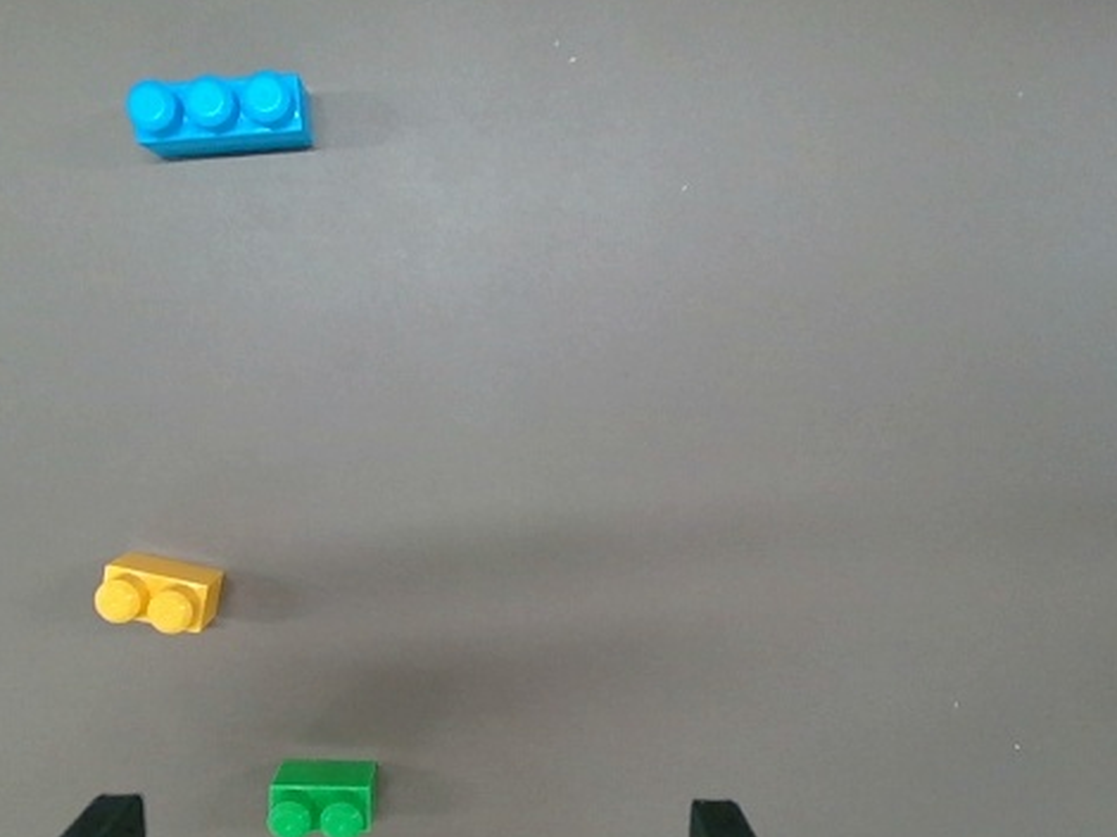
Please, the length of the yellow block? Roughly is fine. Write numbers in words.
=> seven centimetres
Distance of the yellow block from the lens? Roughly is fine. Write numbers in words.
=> fifty-four centimetres
